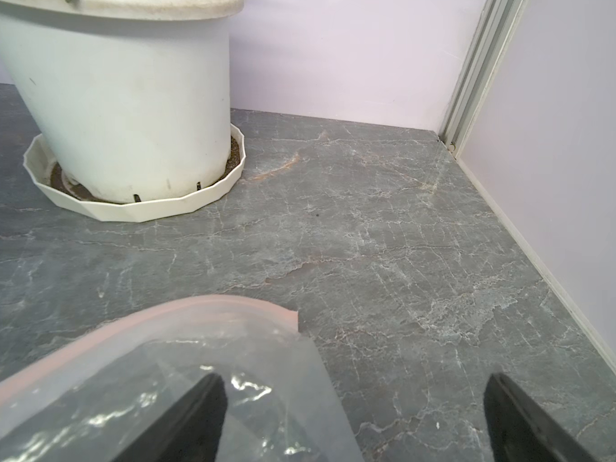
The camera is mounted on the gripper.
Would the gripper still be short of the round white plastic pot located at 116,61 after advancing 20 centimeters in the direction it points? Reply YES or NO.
NO

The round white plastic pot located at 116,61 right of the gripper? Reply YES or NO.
NO

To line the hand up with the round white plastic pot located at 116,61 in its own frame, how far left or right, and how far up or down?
left 13.9 centimeters / up 8.6 centimeters

